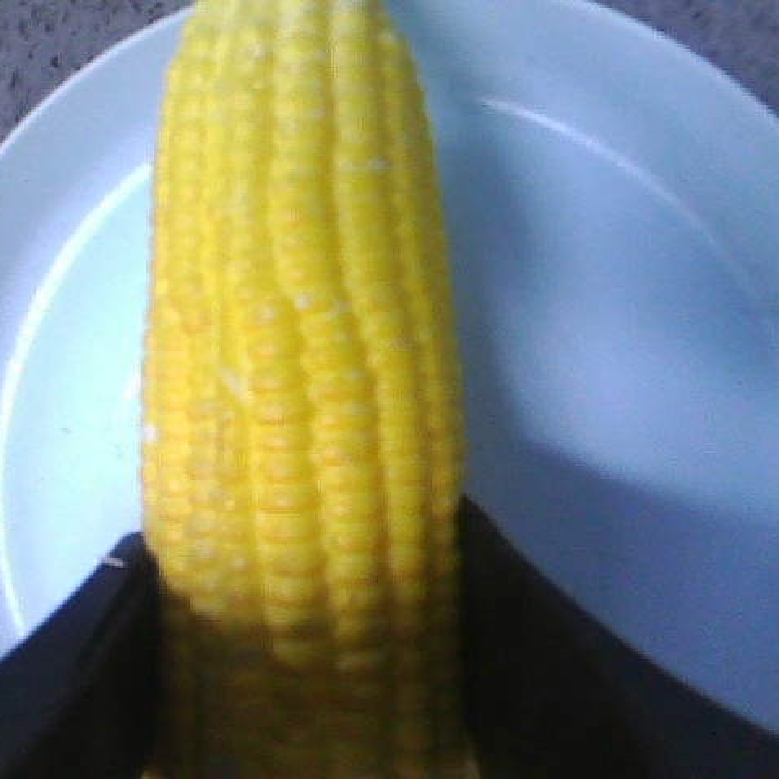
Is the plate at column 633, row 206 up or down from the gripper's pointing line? Up
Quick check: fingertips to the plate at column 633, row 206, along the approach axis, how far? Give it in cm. 4.0 centimetres
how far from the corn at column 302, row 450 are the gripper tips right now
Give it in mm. 24 millimetres
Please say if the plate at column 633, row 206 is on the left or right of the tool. Right
